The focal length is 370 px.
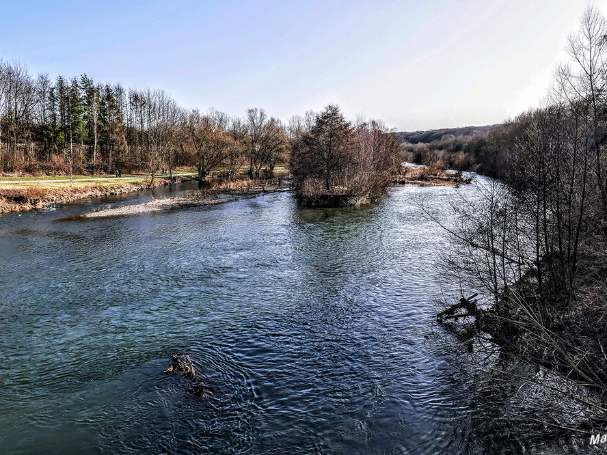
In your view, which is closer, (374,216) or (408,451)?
(408,451)

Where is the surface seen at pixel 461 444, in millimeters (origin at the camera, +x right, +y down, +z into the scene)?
(3200, 4387, 7517)

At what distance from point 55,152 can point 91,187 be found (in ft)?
79.3

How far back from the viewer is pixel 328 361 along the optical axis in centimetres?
1064

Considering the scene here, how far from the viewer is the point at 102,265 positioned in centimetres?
1886

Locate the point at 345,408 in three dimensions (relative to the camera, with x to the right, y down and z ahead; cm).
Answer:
(98, 421, 868)

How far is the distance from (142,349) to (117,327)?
1.98 m

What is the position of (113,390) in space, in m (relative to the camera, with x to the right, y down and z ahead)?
(-4.74, 4.06, 9.30)

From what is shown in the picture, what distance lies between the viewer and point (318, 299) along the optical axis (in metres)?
15.2

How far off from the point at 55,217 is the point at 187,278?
63.8ft

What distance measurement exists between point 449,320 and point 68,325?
512 inches

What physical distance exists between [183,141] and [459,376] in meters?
65.3

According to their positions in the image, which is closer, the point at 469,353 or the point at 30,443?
the point at 30,443

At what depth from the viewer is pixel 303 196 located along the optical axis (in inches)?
1592

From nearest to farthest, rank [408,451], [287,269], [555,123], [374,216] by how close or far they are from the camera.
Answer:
[408,451], [555,123], [287,269], [374,216]

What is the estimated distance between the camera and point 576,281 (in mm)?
10620

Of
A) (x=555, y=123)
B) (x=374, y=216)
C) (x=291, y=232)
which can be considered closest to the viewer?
(x=555, y=123)

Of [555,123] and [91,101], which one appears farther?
[91,101]

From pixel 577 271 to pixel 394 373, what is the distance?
241 inches

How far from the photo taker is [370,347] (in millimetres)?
11358

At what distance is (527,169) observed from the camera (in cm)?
1094

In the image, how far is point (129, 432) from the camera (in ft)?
25.9

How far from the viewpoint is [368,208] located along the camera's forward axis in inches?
1475
